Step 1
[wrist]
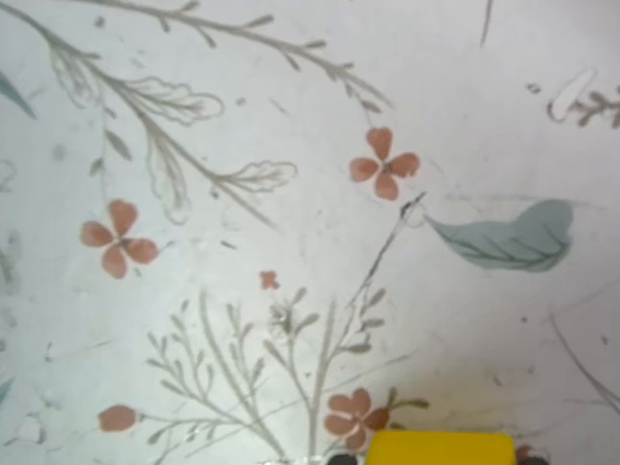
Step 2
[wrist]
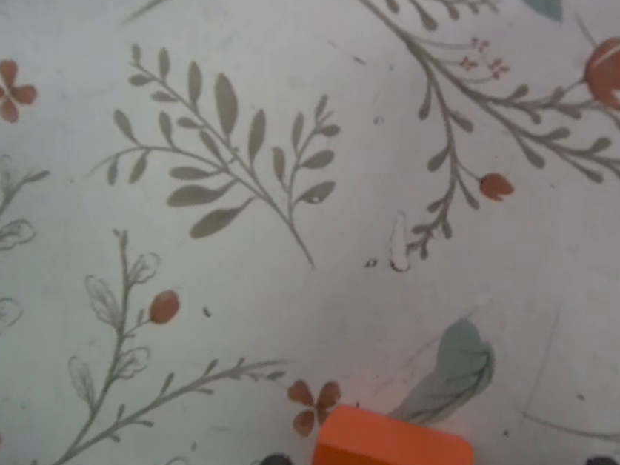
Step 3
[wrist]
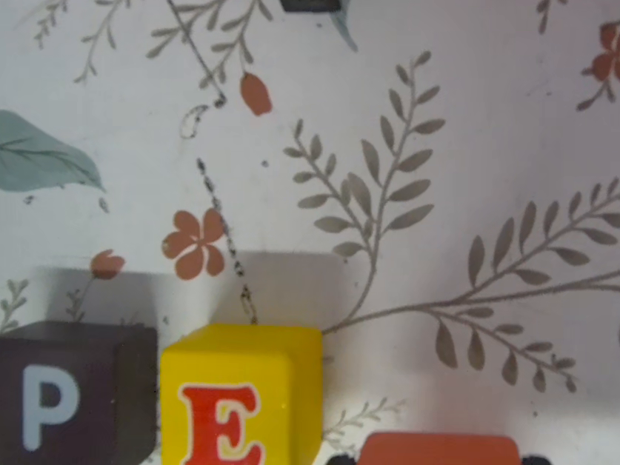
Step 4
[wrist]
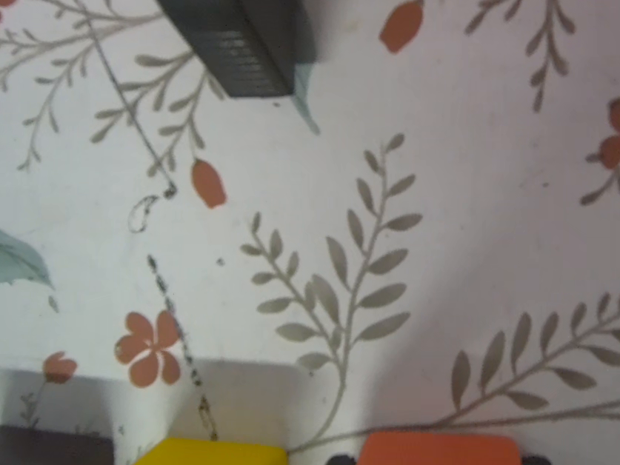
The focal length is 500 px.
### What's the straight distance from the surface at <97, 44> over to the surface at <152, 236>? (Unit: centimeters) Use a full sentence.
The 3D distance between the surface at <97, 44> and the surface at <152, 236> comes to 4.0 centimeters.

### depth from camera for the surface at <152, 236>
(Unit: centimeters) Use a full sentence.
The surface at <152, 236> lies at roughly 11.9 centimeters from the camera.

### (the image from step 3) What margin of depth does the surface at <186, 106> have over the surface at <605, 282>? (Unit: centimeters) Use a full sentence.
Relative to the surface at <605, 282>, the surface at <186, 106> is further back by 2.9 centimeters.

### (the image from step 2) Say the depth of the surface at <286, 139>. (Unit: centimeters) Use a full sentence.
From where the picture was taken, the surface at <286, 139> is about 10.8 centimeters away.

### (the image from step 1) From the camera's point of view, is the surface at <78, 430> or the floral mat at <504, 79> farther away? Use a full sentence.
Given the floral mat at <504, 79> and the surface at <78, 430>, the farther one from the lens is the surface at <78, 430>.

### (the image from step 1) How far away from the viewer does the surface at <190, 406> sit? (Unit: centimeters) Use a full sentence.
The surface at <190, 406> appears at a camera distance of 11.7 centimeters.

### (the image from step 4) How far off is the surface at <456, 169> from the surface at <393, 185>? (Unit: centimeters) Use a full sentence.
Going straight from the surface at <393, 185> to the surface at <456, 169> covers 1.3 centimeters.

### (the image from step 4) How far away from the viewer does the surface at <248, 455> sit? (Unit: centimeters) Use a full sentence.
The scene depth at the surface at <248, 455> is 11.2 centimeters.

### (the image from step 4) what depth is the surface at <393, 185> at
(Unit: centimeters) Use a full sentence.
The distance between the lens and the surface at <393, 185> is 9.7 centimeters.

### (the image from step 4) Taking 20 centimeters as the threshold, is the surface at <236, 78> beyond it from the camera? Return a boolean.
false

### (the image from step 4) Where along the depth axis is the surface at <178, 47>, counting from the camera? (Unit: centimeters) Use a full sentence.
Relative to the camera, the surface at <178, 47> sits at a depth of 11.2 centimeters.

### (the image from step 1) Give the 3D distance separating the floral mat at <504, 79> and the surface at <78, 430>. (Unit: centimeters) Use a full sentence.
distance from the floral mat at <504, 79> to the surface at <78, 430> is roughly 11.2 centimeters

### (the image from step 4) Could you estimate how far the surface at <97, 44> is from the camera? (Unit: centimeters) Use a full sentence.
The picture puts the surface at <97, 44> at a depth of 11.9 centimeters.

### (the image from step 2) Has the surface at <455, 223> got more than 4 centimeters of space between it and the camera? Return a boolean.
true

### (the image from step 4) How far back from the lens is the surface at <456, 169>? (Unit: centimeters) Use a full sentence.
Seen from the camera, the surface at <456, 169> lies at a depth of 9.2 centimeters.

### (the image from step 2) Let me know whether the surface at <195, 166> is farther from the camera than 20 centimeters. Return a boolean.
false

